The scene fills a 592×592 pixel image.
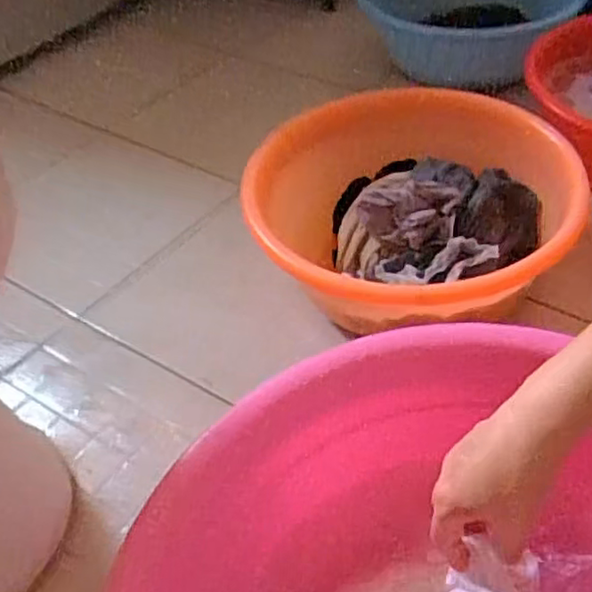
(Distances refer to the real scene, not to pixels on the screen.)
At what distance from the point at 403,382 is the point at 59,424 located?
39.0 centimetres

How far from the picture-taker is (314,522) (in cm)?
54.1

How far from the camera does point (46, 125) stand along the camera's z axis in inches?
52.25

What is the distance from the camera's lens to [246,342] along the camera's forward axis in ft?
2.56

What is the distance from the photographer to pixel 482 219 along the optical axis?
2.460ft

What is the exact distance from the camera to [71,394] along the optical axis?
762 millimetres

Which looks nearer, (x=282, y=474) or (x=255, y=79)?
(x=282, y=474)

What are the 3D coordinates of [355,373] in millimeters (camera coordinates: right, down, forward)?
(47, 61, 523)

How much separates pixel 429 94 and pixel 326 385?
451 millimetres

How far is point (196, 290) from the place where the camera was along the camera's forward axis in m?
0.85

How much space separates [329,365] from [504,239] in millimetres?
332

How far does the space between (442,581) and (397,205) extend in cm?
38.7

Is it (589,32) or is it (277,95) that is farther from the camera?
(277,95)

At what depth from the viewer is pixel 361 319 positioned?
2.265 ft

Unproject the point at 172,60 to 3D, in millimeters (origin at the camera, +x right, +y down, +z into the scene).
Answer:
(-215, -422, 1286)

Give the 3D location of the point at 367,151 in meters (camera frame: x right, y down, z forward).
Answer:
(0.092, -0.181, 0.859)

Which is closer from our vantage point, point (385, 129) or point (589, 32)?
point (385, 129)

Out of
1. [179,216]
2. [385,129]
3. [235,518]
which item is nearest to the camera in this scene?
[235,518]

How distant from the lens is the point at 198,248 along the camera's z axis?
0.90 meters

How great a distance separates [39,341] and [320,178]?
1.273ft

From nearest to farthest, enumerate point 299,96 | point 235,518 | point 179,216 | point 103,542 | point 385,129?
point 235,518 → point 103,542 → point 385,129 → point 179,216 → point 299,96

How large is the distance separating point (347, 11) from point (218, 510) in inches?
33.08

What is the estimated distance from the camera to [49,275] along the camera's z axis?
881 millimetres
